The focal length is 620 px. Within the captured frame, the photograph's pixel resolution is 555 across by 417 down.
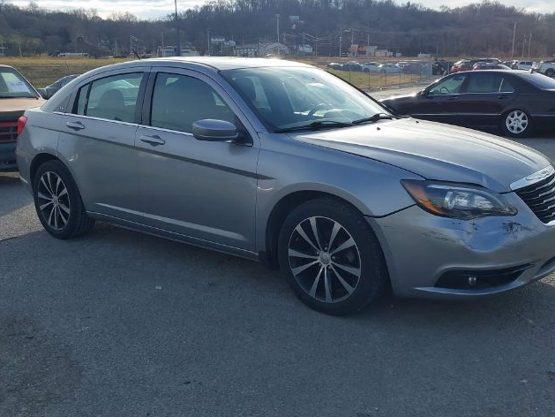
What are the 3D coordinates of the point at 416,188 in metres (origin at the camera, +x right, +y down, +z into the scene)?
(0.85, -0.12, 3.72)

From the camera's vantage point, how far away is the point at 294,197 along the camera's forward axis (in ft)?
13.9

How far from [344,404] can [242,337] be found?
3.18 feet

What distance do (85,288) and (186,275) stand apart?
0.77 metres

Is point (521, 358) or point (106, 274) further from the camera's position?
point (106, 274)

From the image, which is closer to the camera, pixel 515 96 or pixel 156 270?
pixel 156 270

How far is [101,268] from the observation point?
17.2 feet

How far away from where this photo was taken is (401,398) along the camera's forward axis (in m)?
3.16

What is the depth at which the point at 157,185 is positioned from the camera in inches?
197

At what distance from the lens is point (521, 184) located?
3.89 m

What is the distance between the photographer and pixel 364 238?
12.6 feet

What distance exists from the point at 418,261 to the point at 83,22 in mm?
58062

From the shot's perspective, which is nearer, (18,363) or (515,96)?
(18,363)

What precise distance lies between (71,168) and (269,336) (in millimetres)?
2858

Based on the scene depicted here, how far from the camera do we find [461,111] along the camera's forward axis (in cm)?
1303

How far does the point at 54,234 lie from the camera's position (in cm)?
605

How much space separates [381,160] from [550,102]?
9711 millimetres

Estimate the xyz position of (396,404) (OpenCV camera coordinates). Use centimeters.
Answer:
(60, 98, 310)

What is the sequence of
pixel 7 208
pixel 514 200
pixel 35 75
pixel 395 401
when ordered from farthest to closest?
pixel 35 75 → pixel 7 208 → pixel 514 200 → pixel 395 401

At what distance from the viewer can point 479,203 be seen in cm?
369

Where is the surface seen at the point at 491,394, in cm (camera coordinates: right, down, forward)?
(110, 95, 316)

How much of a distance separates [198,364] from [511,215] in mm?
2071

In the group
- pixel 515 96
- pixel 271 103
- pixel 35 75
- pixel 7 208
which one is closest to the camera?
pixel 271 103
